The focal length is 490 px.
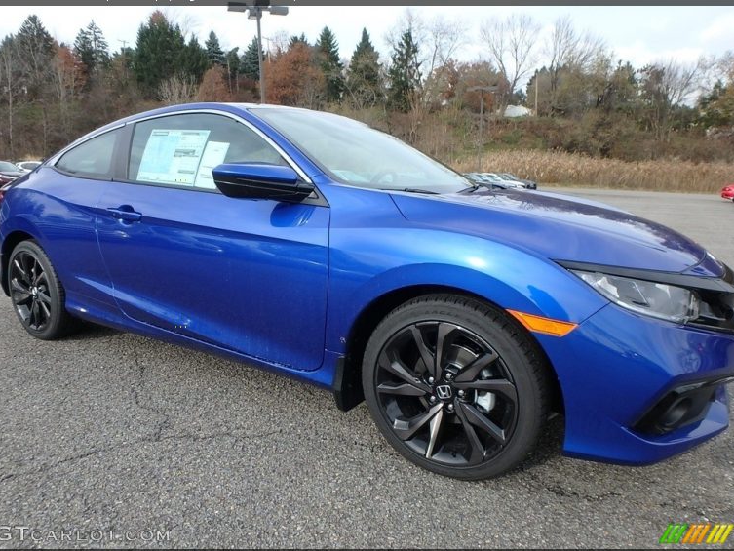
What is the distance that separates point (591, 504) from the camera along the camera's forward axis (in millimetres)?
1792

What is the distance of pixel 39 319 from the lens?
3315mm

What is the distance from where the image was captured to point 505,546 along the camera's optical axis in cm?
160

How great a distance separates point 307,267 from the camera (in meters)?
2.04

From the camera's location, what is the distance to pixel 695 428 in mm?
1733

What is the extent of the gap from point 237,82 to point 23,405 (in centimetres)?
7178

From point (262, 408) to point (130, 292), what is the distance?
3.25ft

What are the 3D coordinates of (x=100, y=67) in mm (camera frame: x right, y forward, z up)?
(-35998, 66837, 28085)

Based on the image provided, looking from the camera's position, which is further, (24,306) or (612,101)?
(612,101)

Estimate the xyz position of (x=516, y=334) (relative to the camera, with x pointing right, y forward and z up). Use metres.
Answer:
(0.52, 1.72, -0.21)

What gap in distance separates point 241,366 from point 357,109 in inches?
1601

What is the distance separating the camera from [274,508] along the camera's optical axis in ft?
5.76

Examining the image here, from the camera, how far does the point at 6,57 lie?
4391 cm

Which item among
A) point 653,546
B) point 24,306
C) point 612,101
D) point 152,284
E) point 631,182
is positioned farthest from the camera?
point 612,101

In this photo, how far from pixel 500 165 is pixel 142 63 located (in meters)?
51.1

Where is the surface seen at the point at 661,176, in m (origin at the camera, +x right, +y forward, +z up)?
(21.07, 35.06, 7.12)

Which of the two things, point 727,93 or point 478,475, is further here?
point 727,93

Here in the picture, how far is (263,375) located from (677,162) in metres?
48.3

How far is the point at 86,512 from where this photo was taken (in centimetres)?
172

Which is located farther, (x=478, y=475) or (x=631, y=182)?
(x=631, y=182)

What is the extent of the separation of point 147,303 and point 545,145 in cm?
5976

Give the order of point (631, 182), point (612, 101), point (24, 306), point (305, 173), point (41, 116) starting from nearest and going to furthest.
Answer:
point (305, 173), point (24, 306), point (631, 182), point (41, 116), point (612, 101)

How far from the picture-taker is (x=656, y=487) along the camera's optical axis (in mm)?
1887
